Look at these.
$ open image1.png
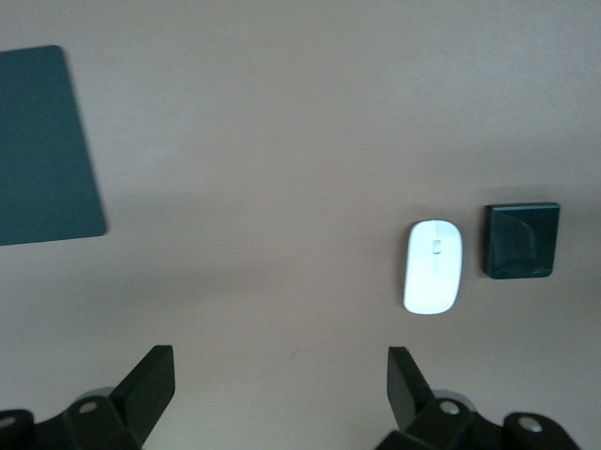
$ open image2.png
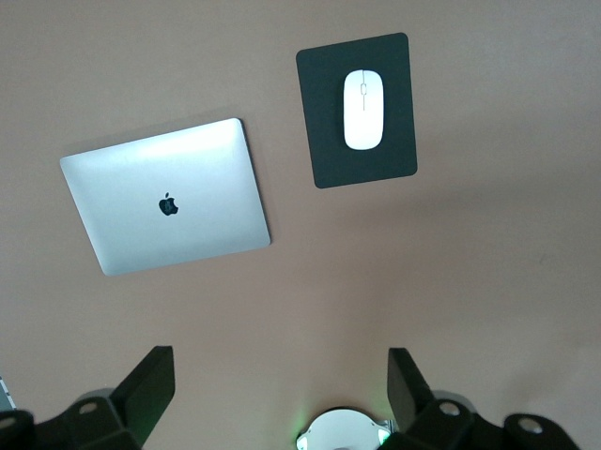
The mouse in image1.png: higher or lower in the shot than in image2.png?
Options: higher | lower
lower
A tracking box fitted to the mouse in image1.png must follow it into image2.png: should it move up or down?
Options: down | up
up
